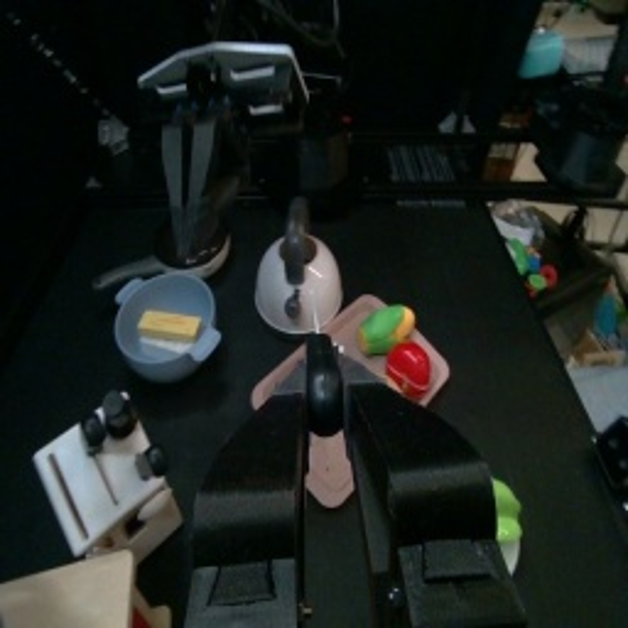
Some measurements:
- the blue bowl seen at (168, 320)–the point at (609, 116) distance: 30.0 in
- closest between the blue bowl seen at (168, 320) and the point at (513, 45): the blue bowl seen at (168, 320)
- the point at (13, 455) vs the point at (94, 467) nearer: the point at (94, 467)
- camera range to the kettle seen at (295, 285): 19.1 in
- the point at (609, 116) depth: 25.9 in
